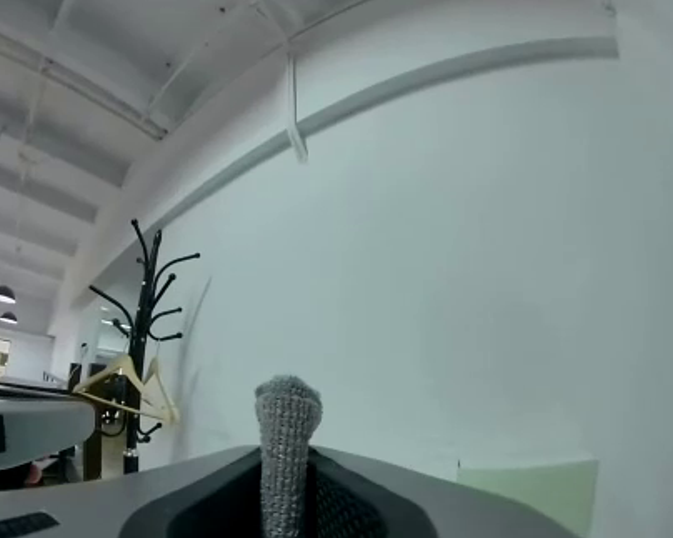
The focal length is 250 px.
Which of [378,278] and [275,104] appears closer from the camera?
[378,278]

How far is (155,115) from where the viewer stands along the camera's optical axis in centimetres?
187.3

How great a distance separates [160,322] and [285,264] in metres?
0.777

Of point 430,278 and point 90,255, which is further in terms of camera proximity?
point 90,255

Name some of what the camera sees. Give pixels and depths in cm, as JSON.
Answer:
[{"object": "grey knitted cloth", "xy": [287, 407], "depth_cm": 7.9}]

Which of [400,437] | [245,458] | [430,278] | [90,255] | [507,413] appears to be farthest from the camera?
[90,255]

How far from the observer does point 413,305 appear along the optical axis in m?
0.560

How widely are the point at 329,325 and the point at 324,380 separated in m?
0.139

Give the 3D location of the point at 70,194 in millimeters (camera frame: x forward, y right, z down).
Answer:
(2582, -3839, -1411)

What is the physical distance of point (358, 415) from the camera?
19.82 inches

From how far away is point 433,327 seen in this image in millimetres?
523

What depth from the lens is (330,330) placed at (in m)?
0.622

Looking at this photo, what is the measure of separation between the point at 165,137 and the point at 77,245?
3.363 meters

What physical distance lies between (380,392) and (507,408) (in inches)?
10.10

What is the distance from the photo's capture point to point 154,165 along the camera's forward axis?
6.242ft

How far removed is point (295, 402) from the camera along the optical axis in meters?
0.081

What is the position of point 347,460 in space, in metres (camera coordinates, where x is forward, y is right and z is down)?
(0.079, 0.007, 0.071)

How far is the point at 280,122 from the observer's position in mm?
1012
